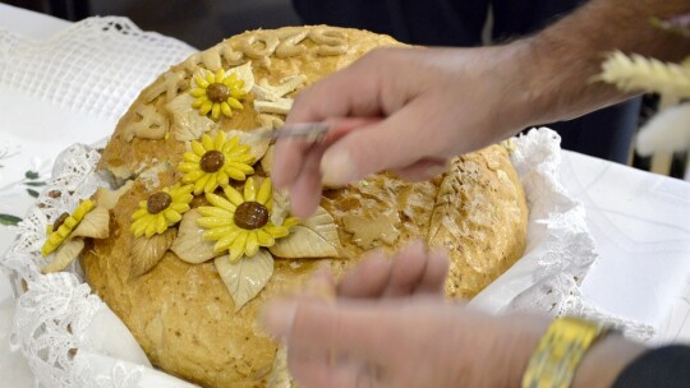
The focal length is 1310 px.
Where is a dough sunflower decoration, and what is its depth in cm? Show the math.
Pixel: (252, 236)
Opposite edges: (173, 243), (336, 232)
Apparent size = sqrt((336 - 173)^2 + (243 - 232)^2) = 163 px
True size ≈ 11.0 cm
Distance from the camera = focal length * true size / apparent size = 1310 * 11.0 / 163 = 88.4 cm
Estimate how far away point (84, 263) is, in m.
0.934
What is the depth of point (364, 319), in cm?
63.4
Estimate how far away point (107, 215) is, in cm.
92.5
